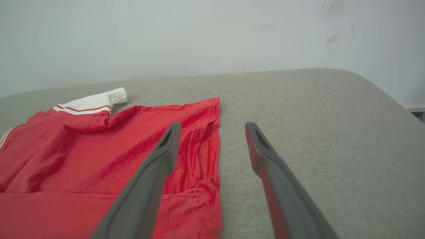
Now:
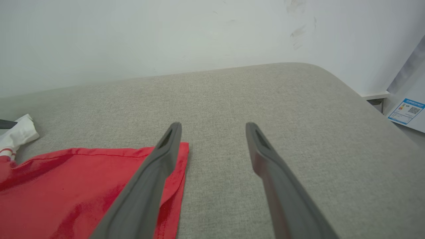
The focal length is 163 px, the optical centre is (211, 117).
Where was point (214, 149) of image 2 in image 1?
hidden
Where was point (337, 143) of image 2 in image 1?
[380, 149]
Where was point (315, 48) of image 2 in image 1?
[351, 55]
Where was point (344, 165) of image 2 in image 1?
[387, 171]
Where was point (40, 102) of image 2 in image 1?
[90, 93]
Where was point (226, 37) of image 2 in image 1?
[261, 41]
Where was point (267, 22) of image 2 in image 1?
[303, 28]
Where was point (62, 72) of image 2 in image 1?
[105, 68]
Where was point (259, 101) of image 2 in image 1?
[298, 104]
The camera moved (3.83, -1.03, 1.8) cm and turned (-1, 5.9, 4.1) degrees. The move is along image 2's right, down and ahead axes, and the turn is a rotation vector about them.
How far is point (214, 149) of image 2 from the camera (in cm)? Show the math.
Match in image 1: hidden, so can't triangulate
Estimated depth ≈ 21.2 cm
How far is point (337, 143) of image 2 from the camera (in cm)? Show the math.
Match in image 1: (380, 149)
Lens distortion: too large to triangulate
Estimated depth ≈ 21.1 cm
